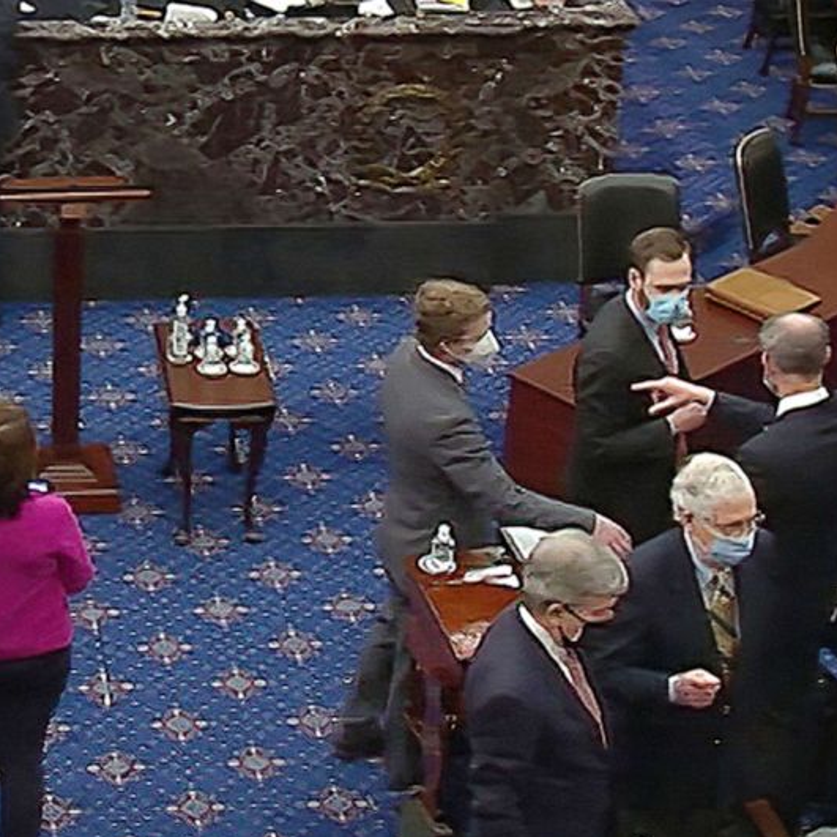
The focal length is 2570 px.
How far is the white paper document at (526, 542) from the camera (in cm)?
664.5
